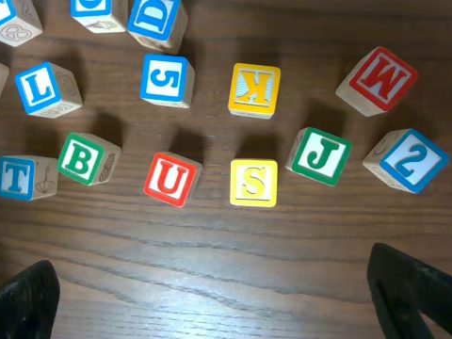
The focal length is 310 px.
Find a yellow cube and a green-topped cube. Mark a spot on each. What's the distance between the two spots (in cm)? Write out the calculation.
Yellow cube: pixel (253, 188), depth ~ 19.9 cm
Green-topped cube: pixel (317, 158), depth ~ 19.2 cm
Offset across the image ~ 4.4 cm
Depth offset = 19.9 - 19.2 = 0.7 cm
Total distance = sqrt(offset across the image**2 + depth offset**2) = sqrt(4.4**2 + 0.7**2) = 4.5 cm
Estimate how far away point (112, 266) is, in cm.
25.0
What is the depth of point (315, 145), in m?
0.191
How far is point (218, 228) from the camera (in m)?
0.235
